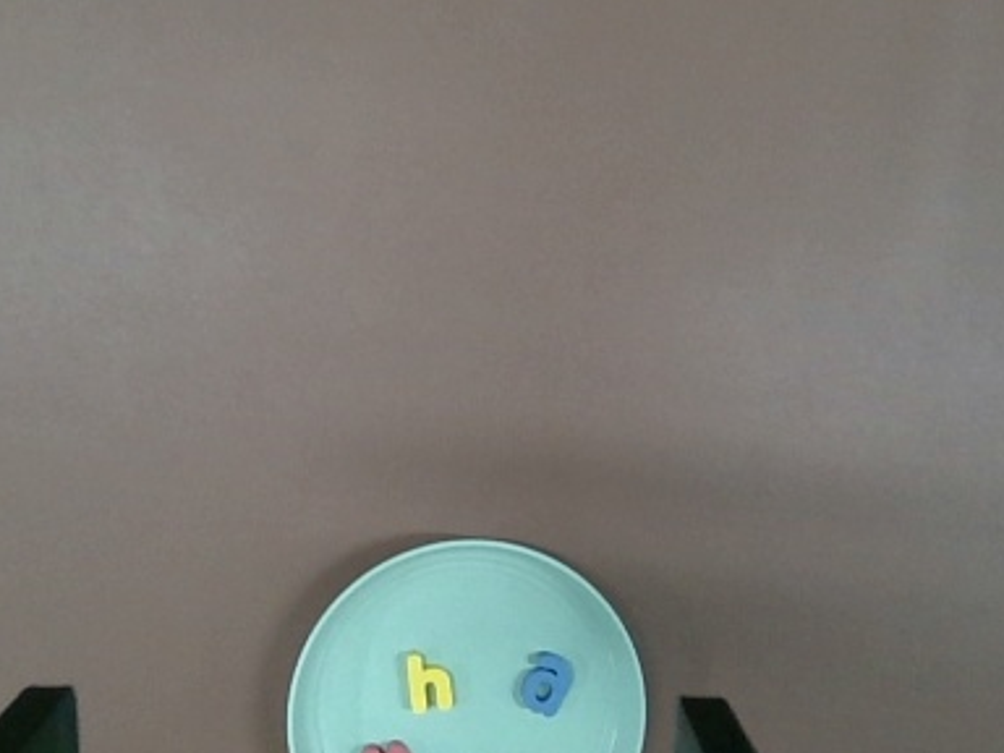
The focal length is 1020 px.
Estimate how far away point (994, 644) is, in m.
0.618
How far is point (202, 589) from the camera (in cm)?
56.9
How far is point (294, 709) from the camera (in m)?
0.552
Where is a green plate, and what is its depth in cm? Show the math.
Position in the image: (346, 668)
Edge pixels: (288, 717), (644, 717)
Apparent span = 644 − 288 = 356 px
Real span ≈ 19.8 cm
Distance = focal length × real span / apparent span = 1020 × 19.8 / 356 = 56.7 cm
